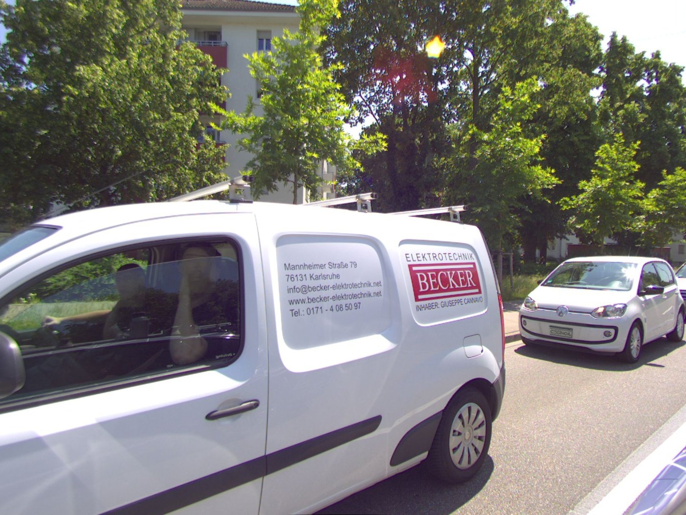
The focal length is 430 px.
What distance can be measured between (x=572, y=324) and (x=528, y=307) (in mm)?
752

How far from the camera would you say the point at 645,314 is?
240 inches

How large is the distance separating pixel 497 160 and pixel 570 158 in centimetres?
1303

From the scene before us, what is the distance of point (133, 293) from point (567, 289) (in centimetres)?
635

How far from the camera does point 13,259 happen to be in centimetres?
140

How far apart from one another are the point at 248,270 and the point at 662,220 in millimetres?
27900

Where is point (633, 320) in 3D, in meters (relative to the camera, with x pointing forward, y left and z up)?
(5.90, -4.00, -0.84)

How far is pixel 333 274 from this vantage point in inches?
88.2

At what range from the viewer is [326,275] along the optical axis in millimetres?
2206

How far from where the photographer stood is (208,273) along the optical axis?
2.01 meters

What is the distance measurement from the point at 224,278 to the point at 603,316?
19.1 ft

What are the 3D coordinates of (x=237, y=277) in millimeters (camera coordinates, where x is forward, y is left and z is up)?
(1949, 485, -85)

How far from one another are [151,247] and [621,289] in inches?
262

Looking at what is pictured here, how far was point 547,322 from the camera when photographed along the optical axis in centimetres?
645

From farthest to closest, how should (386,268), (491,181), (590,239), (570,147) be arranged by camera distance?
(590,239) > (570,147) > (491,181) > (386,268)

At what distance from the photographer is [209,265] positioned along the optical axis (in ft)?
5.75

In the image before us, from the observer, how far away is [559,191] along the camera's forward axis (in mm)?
25408

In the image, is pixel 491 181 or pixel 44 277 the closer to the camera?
pixel 44 277

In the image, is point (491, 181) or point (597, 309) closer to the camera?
point (597, 309)

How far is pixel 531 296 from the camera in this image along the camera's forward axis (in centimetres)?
694

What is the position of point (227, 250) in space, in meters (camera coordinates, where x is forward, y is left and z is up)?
(2.06, 0.56, 0.03)

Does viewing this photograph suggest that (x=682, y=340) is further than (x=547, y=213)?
No

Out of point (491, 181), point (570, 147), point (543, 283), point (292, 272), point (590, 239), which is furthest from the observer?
point (590, 239)
